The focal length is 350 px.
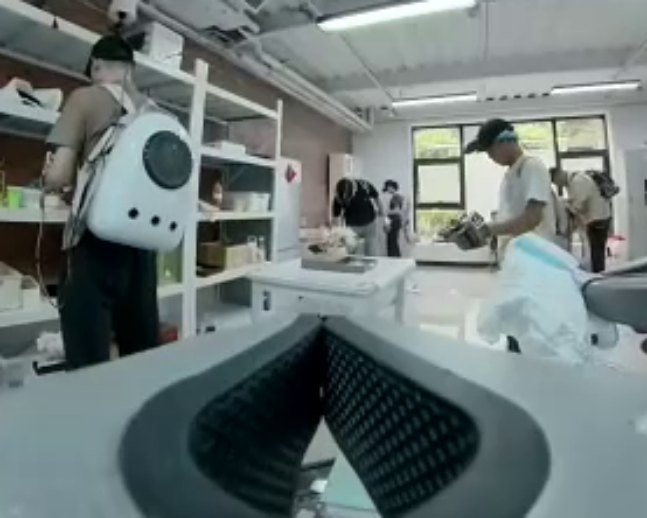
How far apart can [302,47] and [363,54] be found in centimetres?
74.0

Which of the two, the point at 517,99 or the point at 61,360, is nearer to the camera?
the point at 61,360

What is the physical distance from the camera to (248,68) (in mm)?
3110

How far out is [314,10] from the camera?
7.248 feet

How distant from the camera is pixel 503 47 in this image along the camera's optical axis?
3.202m

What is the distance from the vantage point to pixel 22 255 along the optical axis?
5.216ft

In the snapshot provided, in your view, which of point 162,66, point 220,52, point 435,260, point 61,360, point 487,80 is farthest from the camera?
point 435,260

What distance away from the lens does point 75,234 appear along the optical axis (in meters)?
0.943

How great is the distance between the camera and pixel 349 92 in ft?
14.245

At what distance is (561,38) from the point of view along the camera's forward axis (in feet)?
9.325

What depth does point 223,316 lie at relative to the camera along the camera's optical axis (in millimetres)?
2710

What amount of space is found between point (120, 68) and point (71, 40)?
565 millimetres

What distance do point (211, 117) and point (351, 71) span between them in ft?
7.340

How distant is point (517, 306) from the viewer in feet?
0.686

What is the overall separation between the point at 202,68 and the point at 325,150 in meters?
3.405

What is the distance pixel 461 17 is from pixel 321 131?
2700mm

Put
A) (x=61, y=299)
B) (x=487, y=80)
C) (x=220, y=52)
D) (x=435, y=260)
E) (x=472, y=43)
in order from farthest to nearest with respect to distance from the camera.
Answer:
(x=435, y=260) > (x=487, y=80) > (x=472, y=43) > (x=220, y=52) > (x=61, y=299)

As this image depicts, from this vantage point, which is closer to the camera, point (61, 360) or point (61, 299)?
point (61, 299)

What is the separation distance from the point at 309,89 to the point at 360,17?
5.818 ft

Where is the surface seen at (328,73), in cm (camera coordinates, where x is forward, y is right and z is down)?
(418.5, 7.4, -241.9)

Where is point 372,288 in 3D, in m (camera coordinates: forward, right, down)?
(1.461, 0.197, 0.121)

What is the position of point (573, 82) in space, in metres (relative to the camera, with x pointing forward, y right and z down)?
(3.764, 3.424, -2.137)

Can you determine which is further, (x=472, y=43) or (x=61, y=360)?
(x=472, y=43)
